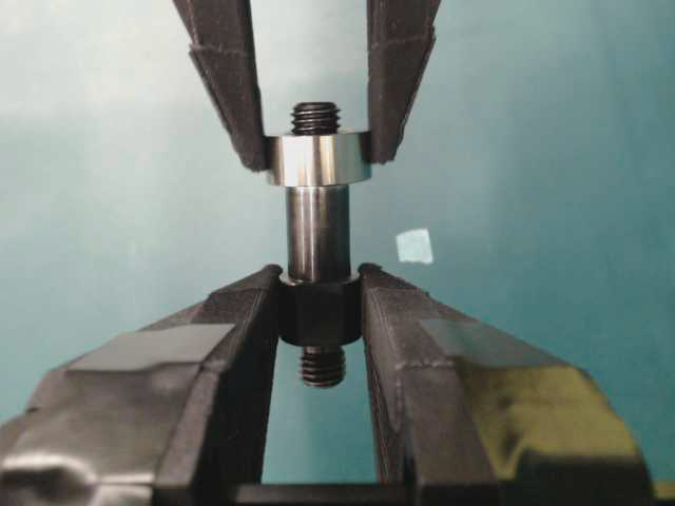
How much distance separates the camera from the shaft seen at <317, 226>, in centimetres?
The camera is 15cm from the shaft seen at <317, 226>.
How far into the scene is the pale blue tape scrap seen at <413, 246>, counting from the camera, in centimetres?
24cm, roughly.
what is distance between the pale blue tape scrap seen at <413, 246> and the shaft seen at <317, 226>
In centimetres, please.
About 9cm, straight-line.
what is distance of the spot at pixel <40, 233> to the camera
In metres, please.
Close to 0.25m.
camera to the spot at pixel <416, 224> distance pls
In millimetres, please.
I'd say 239mm.
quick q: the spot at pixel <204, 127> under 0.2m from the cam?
no
